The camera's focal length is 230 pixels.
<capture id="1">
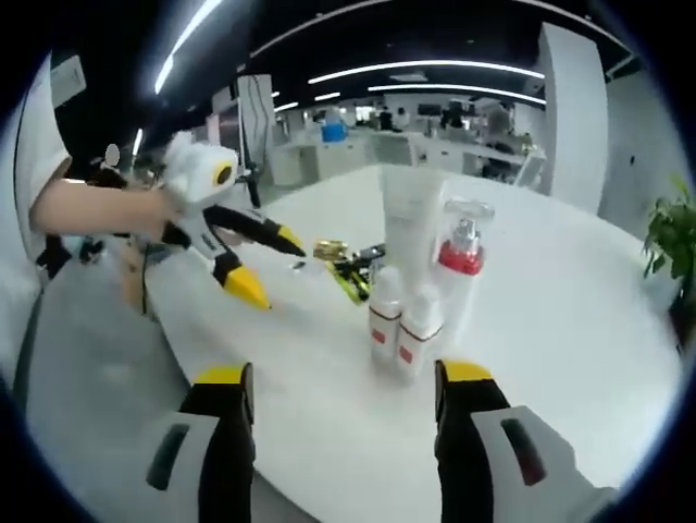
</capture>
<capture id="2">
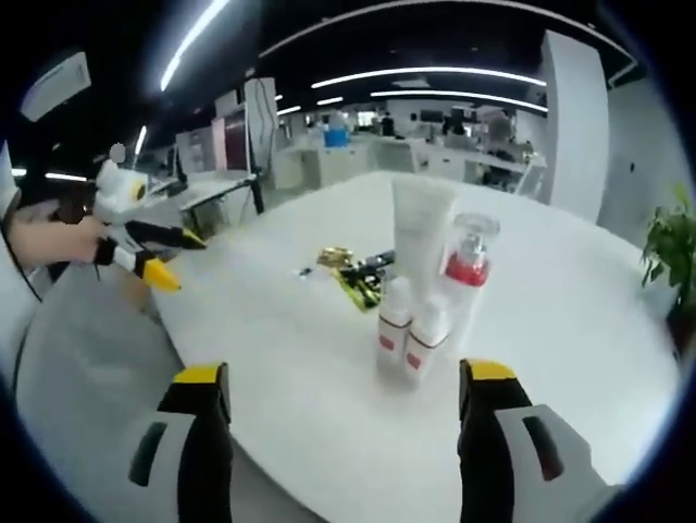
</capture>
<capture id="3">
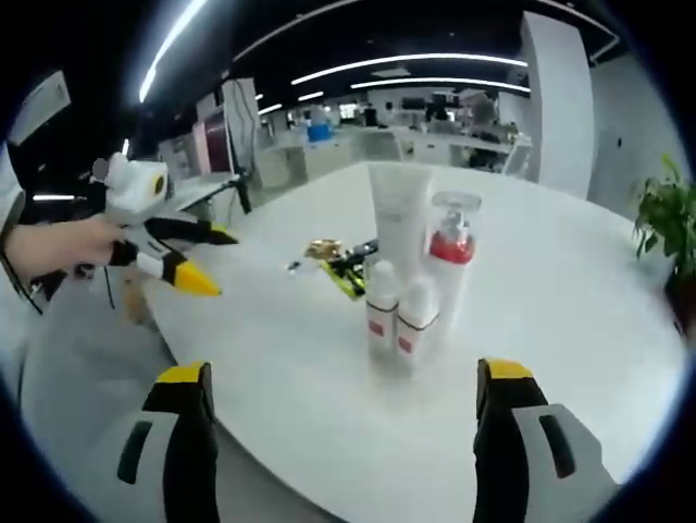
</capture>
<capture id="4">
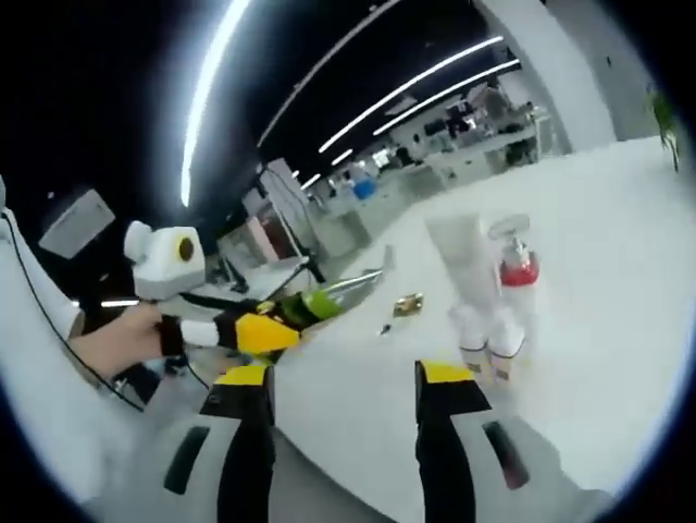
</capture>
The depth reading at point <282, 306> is 17.7 cm.
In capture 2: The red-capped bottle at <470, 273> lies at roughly 17.1 cm from the camera.
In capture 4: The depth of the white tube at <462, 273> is 20.3 cm.
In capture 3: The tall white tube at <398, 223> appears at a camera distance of 20.1 cm.
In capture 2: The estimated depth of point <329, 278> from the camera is 40.0 cm.
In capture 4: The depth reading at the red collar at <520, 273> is 15.2 cm.
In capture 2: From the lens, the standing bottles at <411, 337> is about 18.4 cm away.
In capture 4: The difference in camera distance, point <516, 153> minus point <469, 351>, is 189.1 cm.
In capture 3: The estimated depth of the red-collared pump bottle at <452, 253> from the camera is 17.4 cm.
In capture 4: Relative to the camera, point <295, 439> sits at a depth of 27.8 cm.
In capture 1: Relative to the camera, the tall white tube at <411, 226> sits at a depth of 19.0 cm.
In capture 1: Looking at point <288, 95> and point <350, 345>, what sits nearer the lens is point <350, 345>.
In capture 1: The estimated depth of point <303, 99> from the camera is 418.6 cm.
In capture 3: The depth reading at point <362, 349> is 25.7 cm.
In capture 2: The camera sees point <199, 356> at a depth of 26.2 cm.
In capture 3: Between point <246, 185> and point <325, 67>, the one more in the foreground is point <246, 185>.
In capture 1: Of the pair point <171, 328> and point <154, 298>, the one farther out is point <154, 298>.
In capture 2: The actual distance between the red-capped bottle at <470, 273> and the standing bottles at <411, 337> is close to 7.4 cm.
